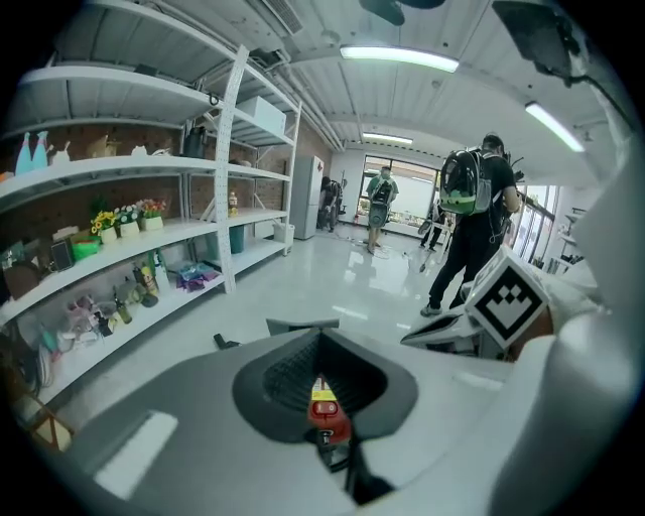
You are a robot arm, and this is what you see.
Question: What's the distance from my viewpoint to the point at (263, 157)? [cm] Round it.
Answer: 187 cm.

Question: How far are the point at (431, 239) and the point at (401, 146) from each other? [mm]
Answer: 3000 mm.

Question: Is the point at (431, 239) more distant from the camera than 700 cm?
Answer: No.

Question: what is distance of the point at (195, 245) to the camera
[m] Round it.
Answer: 1.23 m.

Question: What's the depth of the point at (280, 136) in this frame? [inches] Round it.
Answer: 47 in.

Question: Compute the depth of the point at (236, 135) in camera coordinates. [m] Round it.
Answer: 1.16 m.

